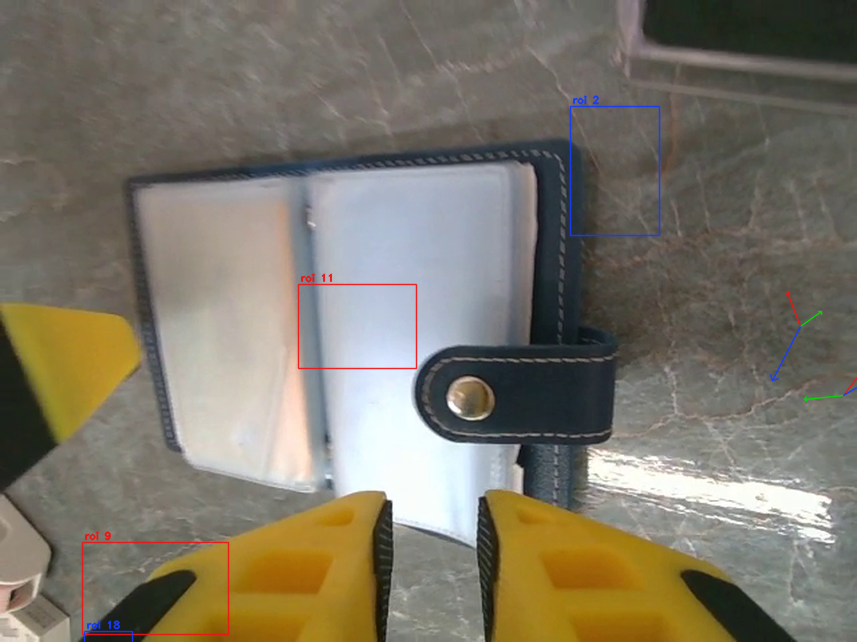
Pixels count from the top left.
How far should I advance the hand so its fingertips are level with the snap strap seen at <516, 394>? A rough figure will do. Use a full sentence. In the gripper's forward direction, the gap from the tips to the snap strap seen at <516, 394> measures 2 cm.
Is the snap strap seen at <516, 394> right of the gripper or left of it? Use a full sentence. Relative to my fingers, the snap strap seen at <516, 394> is on my right.
